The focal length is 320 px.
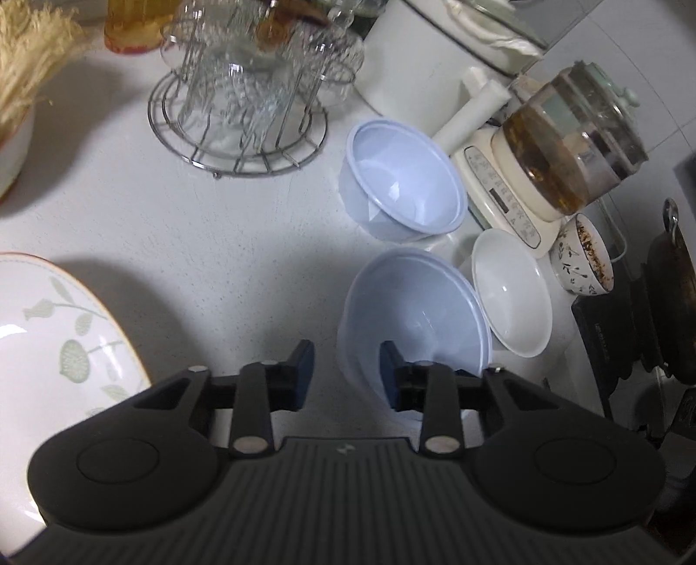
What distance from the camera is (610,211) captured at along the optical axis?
686 millimetres

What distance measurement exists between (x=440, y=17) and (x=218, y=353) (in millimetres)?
335

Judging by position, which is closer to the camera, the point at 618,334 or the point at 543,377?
the point at 543,377

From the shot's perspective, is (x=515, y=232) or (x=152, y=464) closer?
(x=152, y=464)

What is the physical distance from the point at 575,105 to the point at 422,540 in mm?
388

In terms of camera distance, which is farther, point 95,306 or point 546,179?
point 546,179

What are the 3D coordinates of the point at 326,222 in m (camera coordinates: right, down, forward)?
(-0.017, -0.041, 0.258)

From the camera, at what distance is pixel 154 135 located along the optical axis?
216mm

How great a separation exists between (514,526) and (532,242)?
14.04 inches

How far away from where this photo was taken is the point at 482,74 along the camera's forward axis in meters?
0.255

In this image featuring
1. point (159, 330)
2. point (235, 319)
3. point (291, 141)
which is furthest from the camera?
point (291, 141)

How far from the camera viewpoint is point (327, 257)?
245 millimetres

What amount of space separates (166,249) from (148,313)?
0.045m

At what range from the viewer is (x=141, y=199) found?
0.638ft

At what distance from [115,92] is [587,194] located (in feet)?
1.710

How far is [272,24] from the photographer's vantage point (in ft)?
0.479

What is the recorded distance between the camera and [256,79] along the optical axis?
0.544 ft

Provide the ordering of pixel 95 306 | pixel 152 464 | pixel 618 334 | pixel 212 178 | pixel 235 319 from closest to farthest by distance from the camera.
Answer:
pixel 152 464 < pixel 95 306 < pixel 235 319 < pixel 212 178 < pixel 618 334

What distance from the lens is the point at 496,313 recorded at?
30.7 centimetres

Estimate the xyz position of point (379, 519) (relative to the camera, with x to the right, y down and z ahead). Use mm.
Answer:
(5, 39, 41)

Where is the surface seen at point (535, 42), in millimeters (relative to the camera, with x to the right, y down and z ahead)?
(185, -229, 221)

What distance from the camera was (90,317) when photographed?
0.390 feet

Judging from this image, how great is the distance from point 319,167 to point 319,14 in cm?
14.2
